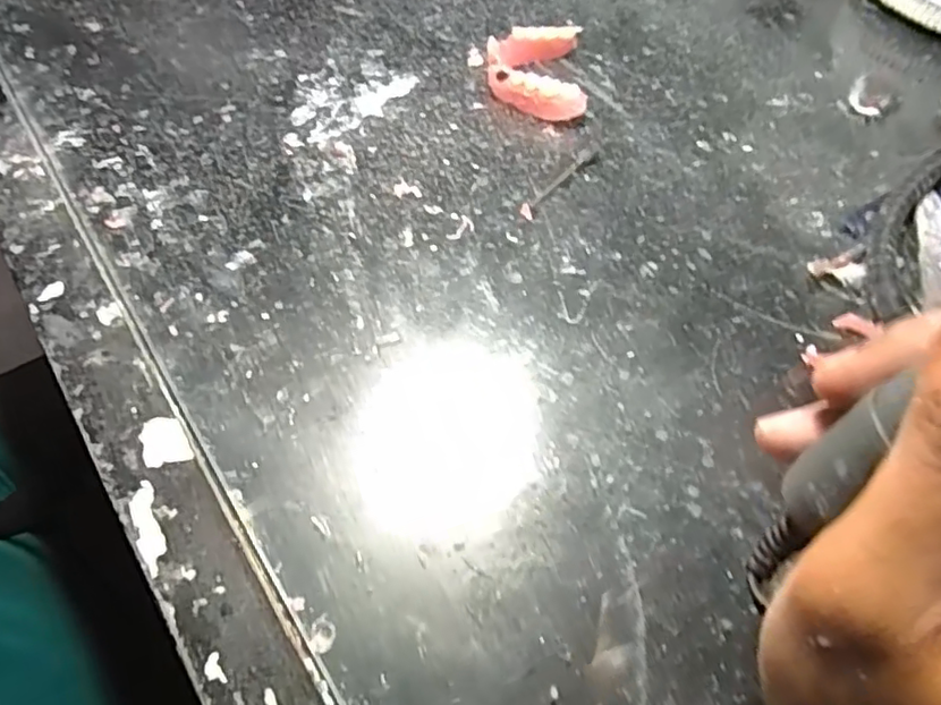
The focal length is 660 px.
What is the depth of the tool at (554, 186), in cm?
31.1
